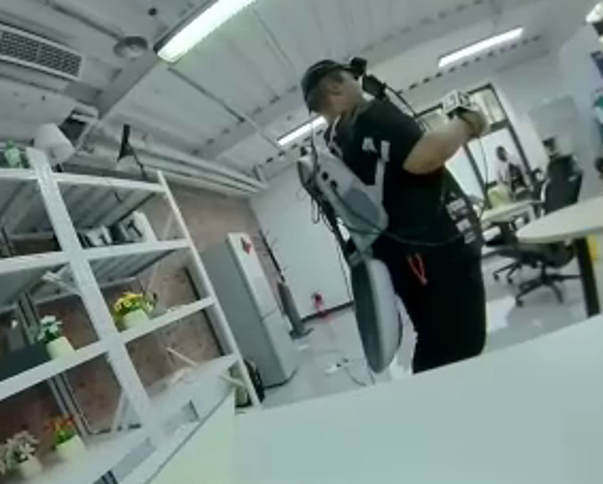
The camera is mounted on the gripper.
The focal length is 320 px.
Looking at this photo, what's the depth of the spot at (303, 47)? approximately 10.5 ft
Nearer to camera: the spot at (365, 131), or the spot at (180, 278)? the spot at (365, 131)
How far is the spot at (384, 73) beyond the spot at (220, 58) as seen from the camera? approximately 4.2 ft
